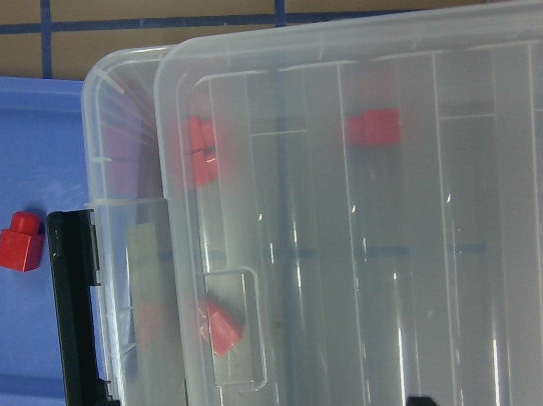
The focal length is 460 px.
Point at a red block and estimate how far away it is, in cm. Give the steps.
Pixel: (20, 242)
Edges: (15, 269), (27, 213)
Size in pixels = √((27 − 15)² + (269 − 213)²) = 57 px
Actual size ≈ 5.6 cm
Distance = focal length × actual size / size in pixels = 460 × 5.6 / 57 = 45.2 cm
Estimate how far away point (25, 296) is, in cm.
49.2
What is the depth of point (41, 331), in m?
0.49
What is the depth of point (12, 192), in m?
0.49
